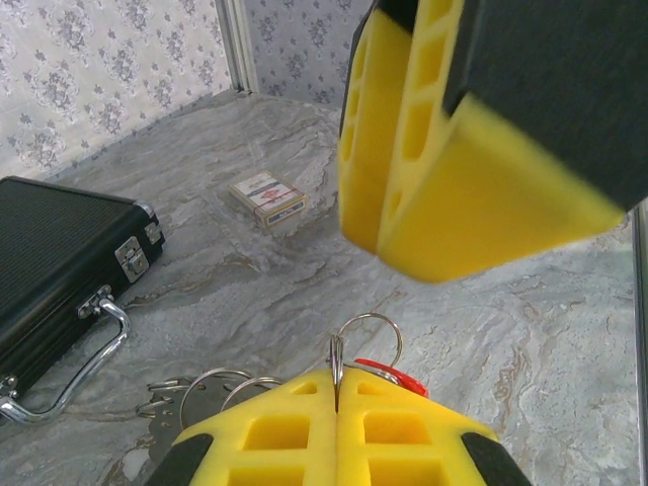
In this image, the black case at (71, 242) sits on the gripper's left.
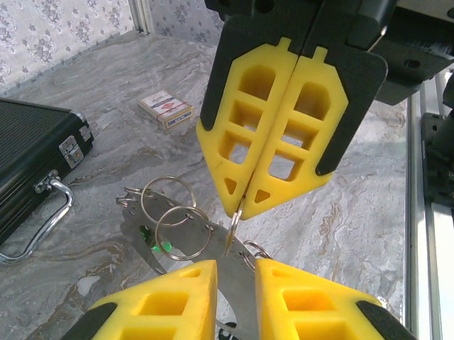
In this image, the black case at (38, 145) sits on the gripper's left.
